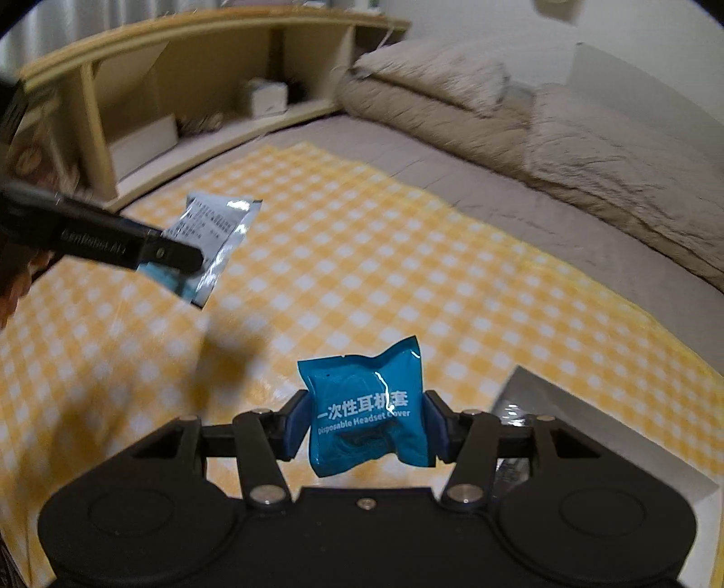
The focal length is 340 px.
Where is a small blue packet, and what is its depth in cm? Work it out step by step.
Pixel: (368, 400)
Opposite edges: (313, 416), (421, 401)
Apparent size = √((421 − 313)² + (416 − 401)²) = 109 px
Real size ≈ 4.1 cm
Distance from the camera = focal length × real size / apparent size = 340 × 4.1 / 109 = 12.8 cm
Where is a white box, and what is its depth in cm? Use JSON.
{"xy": [134, 149], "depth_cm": 45.8}
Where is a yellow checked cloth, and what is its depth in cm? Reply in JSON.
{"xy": [350, 260], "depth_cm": 41.9}
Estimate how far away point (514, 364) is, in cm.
33.1
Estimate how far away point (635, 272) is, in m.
0.479
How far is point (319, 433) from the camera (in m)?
0.120
